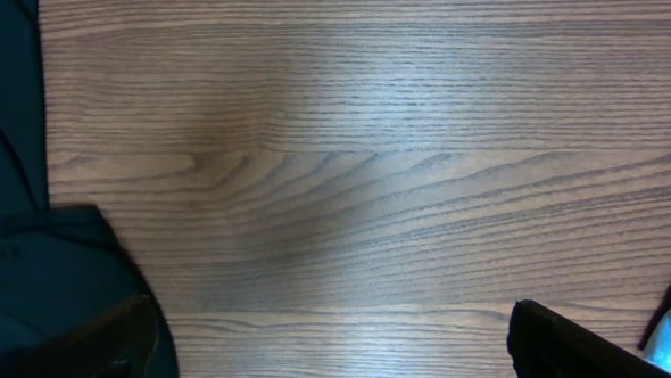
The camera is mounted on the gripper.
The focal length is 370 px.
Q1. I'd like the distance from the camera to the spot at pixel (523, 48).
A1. Roughly 26.0 centimetres from the viewpoint.

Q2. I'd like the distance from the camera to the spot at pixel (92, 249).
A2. Roughly 26.5 centimetres from the viewpoint.

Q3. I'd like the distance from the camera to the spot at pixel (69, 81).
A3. Roughly 25.5 centimetres from the viewpoint.

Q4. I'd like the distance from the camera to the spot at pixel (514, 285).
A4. Roughly 29.1 centimetres from the viewpoint.

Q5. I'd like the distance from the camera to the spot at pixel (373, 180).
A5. Roughly 27.3 centimetres from the viewpoint.

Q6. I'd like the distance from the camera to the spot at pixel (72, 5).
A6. Roughly 24.6 centimetres from the viewpoint.

